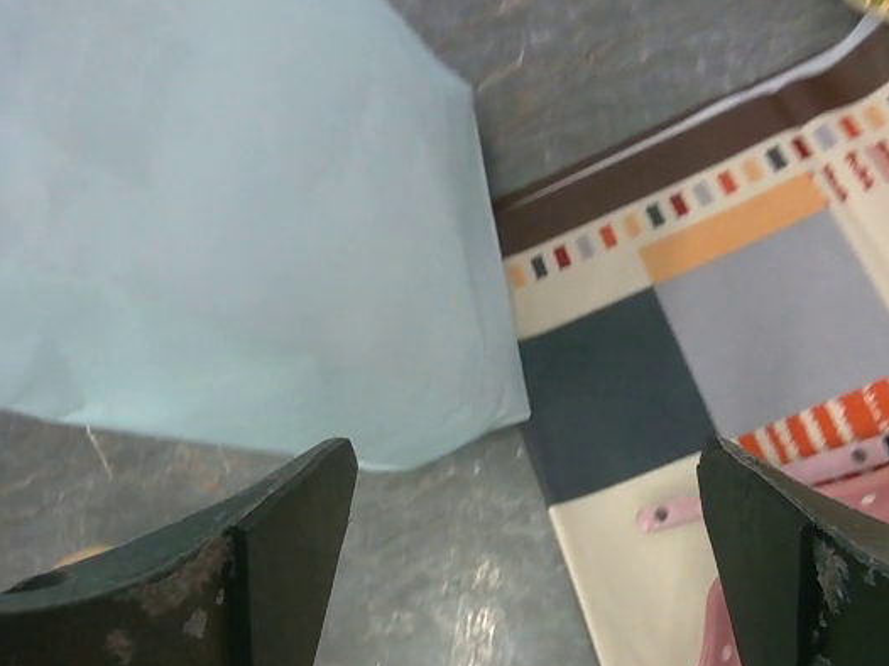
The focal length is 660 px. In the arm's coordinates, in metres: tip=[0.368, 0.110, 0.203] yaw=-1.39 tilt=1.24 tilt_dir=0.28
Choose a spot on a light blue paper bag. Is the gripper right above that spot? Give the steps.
Light blue paper bag: at (250, 259)
Spot straight below the gripper: (634, 539)
Gap right in the image ≈ -0.077 m
Gap up in the image ≈ 0.059 m
Image right, in the arm's axes = (cos(yaw), sin(yaw)) = (cos(-1.39), sin(-1.39)) = (0.180, -0.984)
Image up, in the arm's axes = (-sin(yaw), cos(yaw)) = (0.984, 0.180)
Move = gap right * image right + gap up * image up = -0.077 * (0.180, -0.984) + 0.059 * (0.984, 0.180) = (0.044, 0.086) m
Target = tip + move = (0.368, 0.110) + (0.044, 0.086) = (0.412, 0.196) m
Length of the move = sqrt(0.044^2 + 0.086^2) = 0.097 m
Lined up (within 0.02 m)? 0.097 >= 0.02, so no
